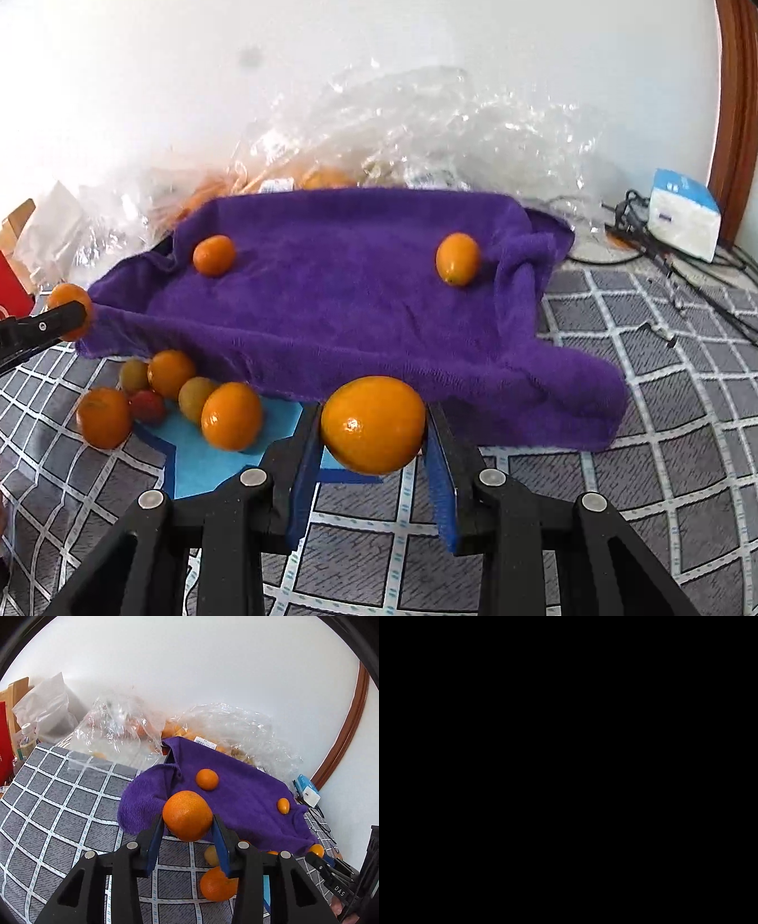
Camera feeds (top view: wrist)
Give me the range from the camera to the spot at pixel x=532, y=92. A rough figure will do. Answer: 0.34 m.
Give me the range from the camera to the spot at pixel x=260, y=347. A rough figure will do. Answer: 0.17 m.
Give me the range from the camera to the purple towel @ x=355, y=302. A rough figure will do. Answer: 0.23 m.
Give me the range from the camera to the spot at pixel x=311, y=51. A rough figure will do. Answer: 0.35 m.
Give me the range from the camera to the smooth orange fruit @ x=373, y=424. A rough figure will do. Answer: 0.09 m.
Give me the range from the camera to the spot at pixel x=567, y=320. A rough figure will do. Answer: 0.20 m.
